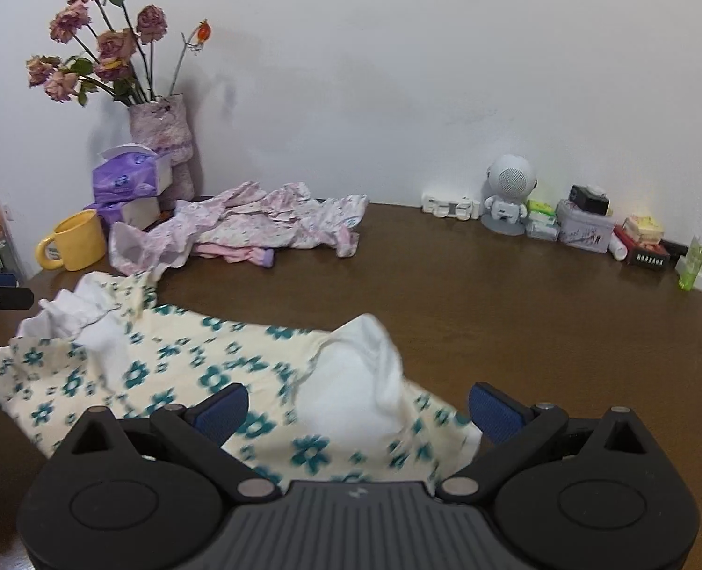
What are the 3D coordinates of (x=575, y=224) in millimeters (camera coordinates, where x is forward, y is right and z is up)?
(505, 383, 109)

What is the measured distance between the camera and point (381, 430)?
248mm

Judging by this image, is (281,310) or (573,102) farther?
(573,102)

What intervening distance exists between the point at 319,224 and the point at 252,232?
0.325ft

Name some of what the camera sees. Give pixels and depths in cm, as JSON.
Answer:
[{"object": "white collar", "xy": [359, 367], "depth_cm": 30.1}, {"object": "brown bench", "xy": [500, 303], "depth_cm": 39.0}]

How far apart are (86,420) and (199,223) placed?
449mm

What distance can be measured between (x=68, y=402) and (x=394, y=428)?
0.306 m

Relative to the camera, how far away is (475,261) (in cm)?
47.0

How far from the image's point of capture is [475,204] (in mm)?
585

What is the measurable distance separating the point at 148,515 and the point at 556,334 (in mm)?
401

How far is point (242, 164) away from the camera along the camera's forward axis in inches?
27.01

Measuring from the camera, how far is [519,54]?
1.467 ft

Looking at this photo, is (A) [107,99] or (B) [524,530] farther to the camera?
(A) [107,99]

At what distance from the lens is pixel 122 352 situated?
0.307m

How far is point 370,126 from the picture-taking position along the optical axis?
0.591m

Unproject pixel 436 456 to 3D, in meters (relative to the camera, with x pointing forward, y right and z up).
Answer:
(0.208, 0.056, -0.114)

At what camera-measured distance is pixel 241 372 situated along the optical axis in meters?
0.292
